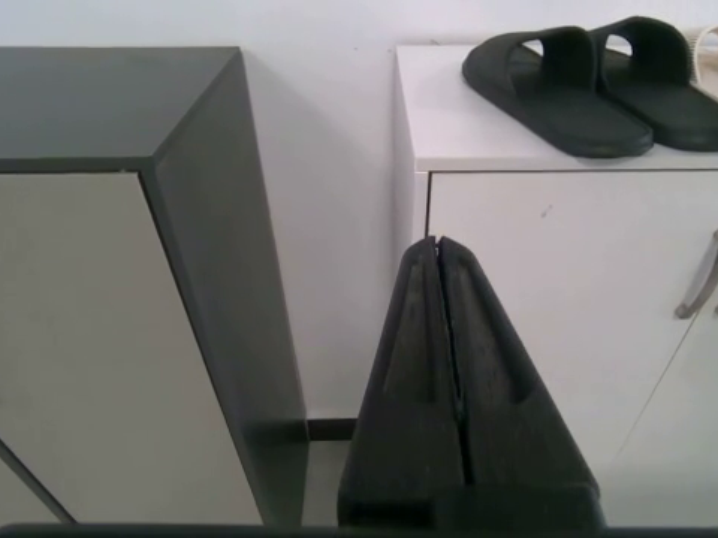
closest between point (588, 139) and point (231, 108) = point (588, 139)
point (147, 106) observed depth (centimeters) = 37.9
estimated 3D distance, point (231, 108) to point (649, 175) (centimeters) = 37.1
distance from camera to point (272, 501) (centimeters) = 62.3
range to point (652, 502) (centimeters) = 61.7
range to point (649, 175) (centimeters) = 33.1
